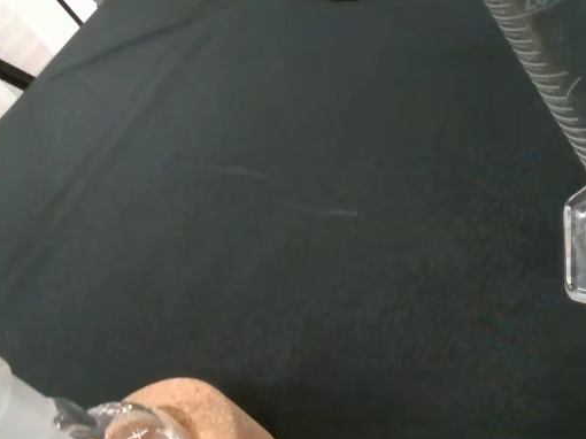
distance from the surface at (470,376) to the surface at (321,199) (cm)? 12.4 cm
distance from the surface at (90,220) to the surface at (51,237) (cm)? 3.2 cm
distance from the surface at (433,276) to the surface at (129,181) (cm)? 25.0 cm
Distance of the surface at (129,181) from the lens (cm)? 43.9 cm
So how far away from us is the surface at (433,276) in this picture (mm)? 244 mm
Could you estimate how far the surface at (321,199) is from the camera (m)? 0.313 m
